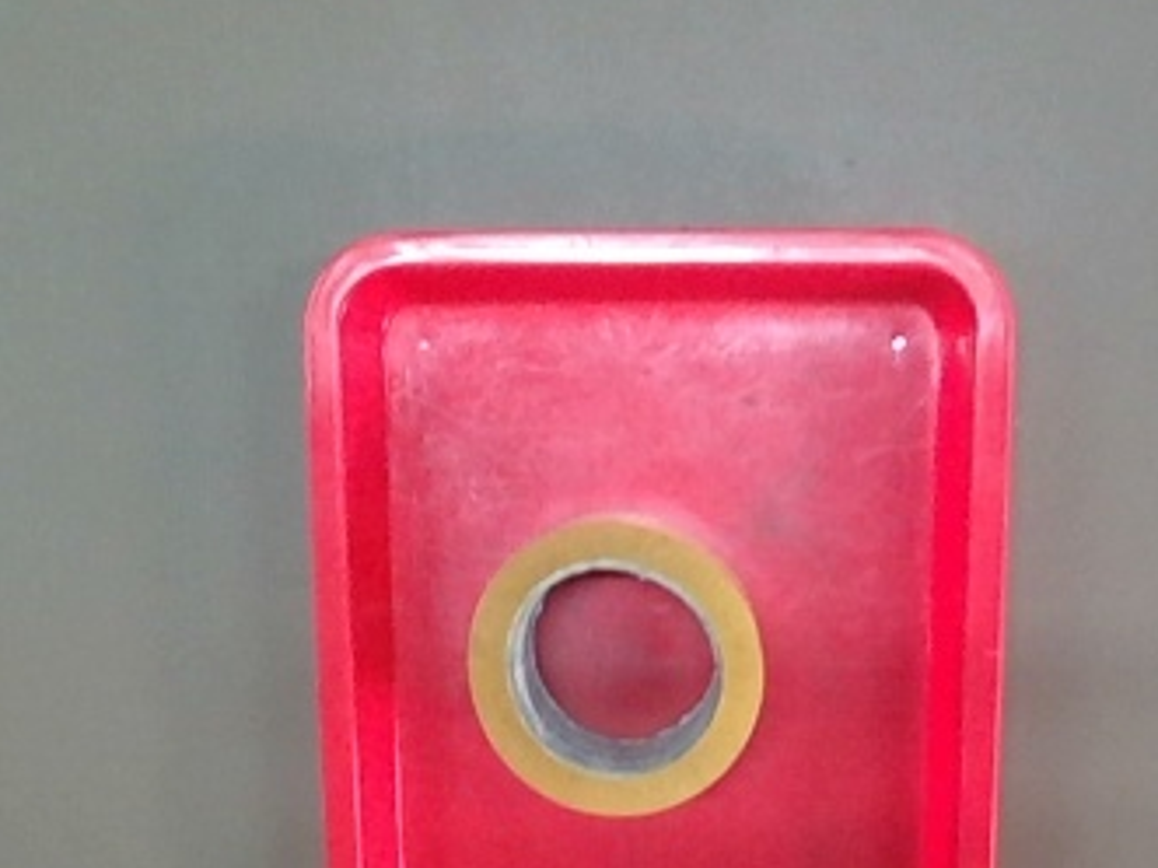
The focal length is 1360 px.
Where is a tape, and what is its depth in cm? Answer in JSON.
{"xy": [572, 764], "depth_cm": 51.2}
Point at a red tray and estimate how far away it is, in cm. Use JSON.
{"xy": [655, 495], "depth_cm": 54.3}
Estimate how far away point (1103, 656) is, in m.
0.546
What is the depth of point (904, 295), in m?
0.522
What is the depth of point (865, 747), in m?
0.555
